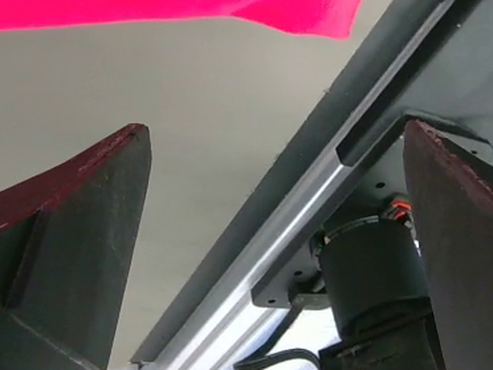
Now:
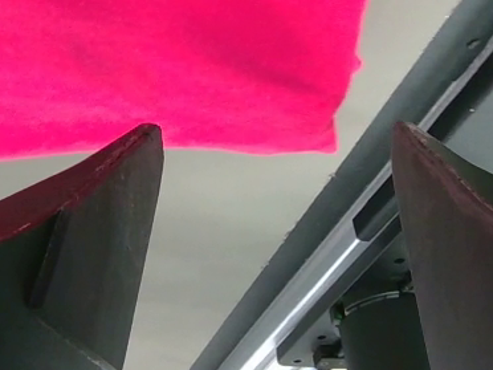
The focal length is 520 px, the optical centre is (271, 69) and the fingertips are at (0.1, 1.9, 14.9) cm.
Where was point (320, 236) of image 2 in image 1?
[303, 167]
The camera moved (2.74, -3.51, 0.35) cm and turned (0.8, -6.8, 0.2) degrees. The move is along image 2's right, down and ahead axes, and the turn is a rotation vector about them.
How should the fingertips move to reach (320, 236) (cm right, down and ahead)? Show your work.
In image 1: (303, 167)
Lens distortion: small
Without the rotation = (303, 167) rotated by (-0.8, 6.8, -0.2) degrees = (366, 176)
Shift in y = 176 − 236 = -60 px
Pixels from centre = 176 − 69 = 107 px
Depth = (focal length × move down − pixels from centre × move ahead) / shift = (520 × (-3.51) − 107 × 0.35) / (-60) = (-1825.2 − 37.45) / (-60) = -1862.65 / (-60) = 31.0 cm
Right of the camera = (x − centre x) × depth / focal length = (320 − 271) × 31.0 / 520 = 2.9 cm
Down from the camera = (y − centre y) × depth / focal length = (236 − 69) × 31.0 / 520 = 10.0 cm
From the fingertips = (right, down, depth) − fingertips = (2.9, 10.0, 31.0) − (0.1, 1.9, 14.9) = (2.8, 8.1, 16.1) cm
Would closing now pinch that exact spot? no
